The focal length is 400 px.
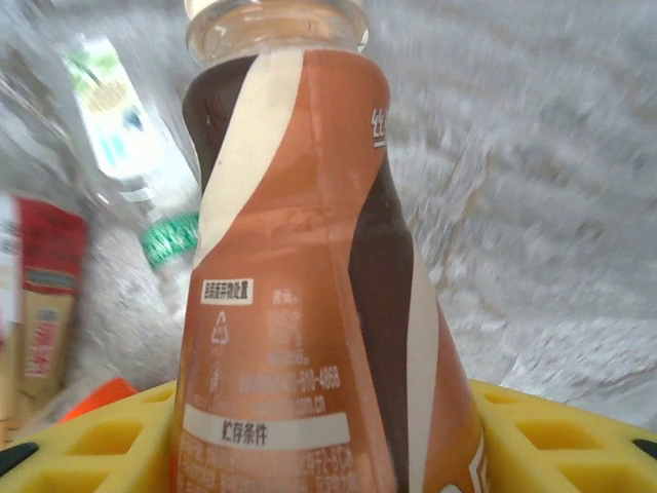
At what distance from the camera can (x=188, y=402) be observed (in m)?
0.067

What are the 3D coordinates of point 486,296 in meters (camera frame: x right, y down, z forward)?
(0.094, 0.030, 0.240)

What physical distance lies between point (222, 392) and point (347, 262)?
0.029 m

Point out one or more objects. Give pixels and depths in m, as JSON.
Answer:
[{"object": "brown bottle", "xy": [308, 257], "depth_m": 0.066}]

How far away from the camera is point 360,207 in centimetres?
7.1

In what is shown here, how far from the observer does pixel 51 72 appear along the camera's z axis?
0.899 ft

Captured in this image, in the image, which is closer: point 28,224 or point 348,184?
point 348,184

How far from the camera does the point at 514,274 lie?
0.242 meters

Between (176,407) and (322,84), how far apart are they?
6.4cm

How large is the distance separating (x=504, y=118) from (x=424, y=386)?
0.803 feet

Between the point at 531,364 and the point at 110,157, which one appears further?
the point at 531,364

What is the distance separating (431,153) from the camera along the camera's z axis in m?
0.258

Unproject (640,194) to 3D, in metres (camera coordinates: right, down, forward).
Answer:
(0.196, -0.033, 0.250)

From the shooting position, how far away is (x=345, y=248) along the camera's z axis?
0.067 meters

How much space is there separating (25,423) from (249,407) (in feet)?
0.668

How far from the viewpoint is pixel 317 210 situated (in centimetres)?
6.8

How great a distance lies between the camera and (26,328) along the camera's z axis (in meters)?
0.196

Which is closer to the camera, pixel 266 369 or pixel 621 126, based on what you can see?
pixel 266 369
